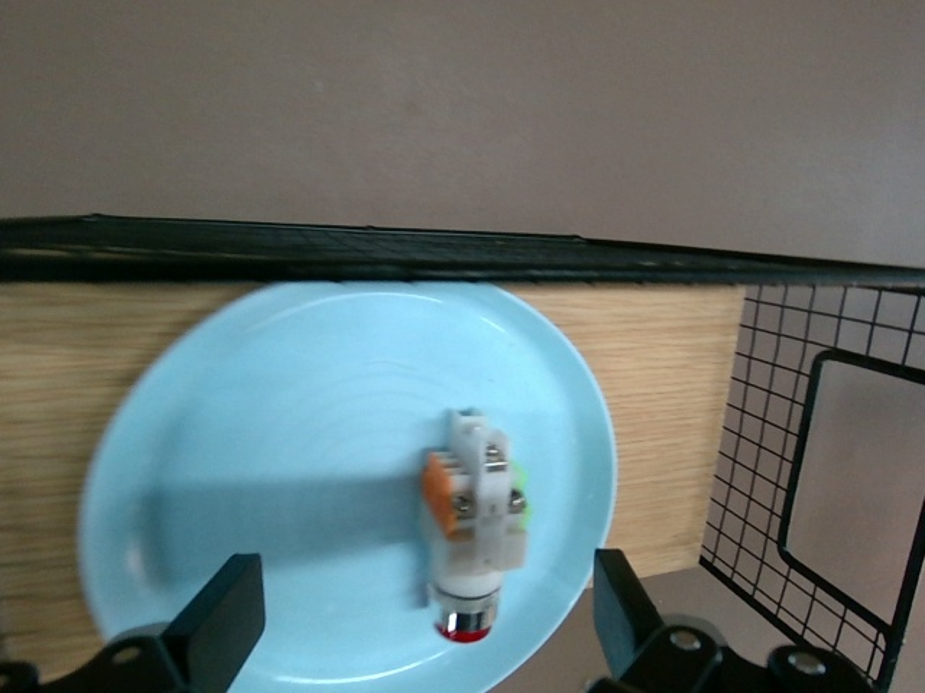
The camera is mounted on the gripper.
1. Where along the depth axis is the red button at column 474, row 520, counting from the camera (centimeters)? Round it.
Approximately 22 centimeters
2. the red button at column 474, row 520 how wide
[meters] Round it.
Approximately 0.04 meters
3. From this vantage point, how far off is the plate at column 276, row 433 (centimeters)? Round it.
Approximately 20 centimeters
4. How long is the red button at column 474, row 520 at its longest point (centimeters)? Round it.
Approximately 10 centimeters
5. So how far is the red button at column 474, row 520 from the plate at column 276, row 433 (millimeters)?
Approximately 81 millimeters
